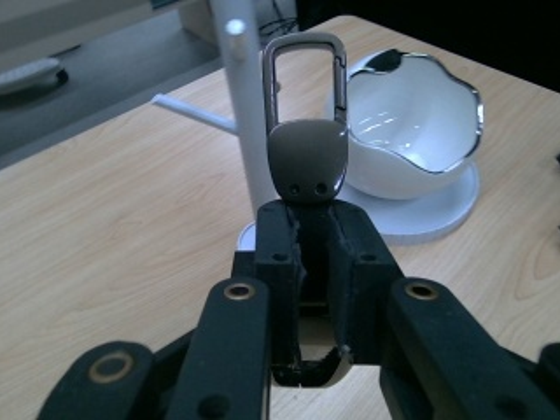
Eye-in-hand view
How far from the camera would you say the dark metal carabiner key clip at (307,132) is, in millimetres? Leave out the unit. 111
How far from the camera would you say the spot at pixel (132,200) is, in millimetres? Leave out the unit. 385
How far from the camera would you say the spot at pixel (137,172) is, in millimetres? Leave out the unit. 413
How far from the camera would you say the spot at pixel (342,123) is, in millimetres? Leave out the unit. 112
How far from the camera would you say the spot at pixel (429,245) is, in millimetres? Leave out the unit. 332
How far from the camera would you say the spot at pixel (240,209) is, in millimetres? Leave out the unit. 371
